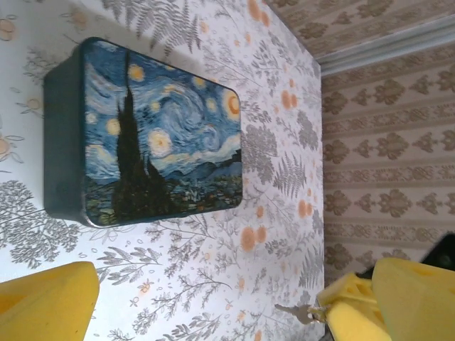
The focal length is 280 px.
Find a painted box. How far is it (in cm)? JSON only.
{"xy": [143, 133], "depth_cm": 20.9}
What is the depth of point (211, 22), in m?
0.401
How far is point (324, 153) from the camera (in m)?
0.785
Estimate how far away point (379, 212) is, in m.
0.679
